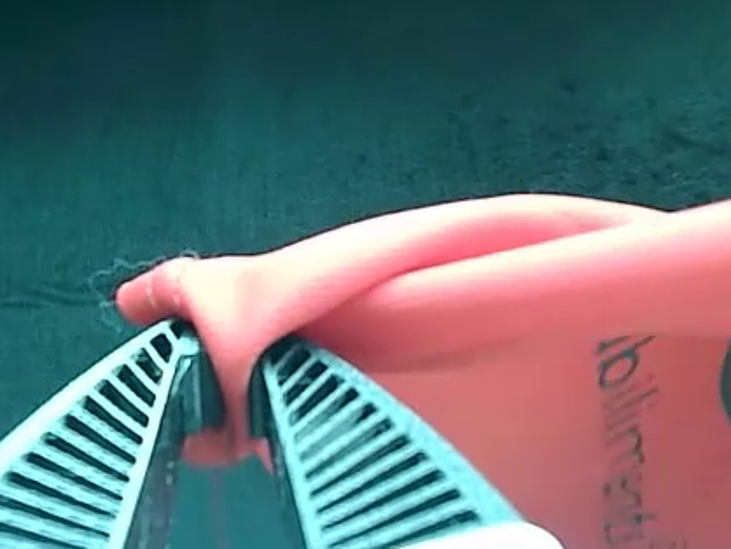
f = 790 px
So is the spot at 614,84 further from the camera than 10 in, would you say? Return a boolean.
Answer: True
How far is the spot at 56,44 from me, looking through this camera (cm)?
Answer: Roughly 49.9 cm
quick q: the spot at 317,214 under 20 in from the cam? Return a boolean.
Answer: True
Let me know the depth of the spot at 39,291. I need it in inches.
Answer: Roughly 16.5 in
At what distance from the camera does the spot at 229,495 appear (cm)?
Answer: Roughly 36.7 cm
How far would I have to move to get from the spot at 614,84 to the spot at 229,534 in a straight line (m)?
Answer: Roughly 0.303 m
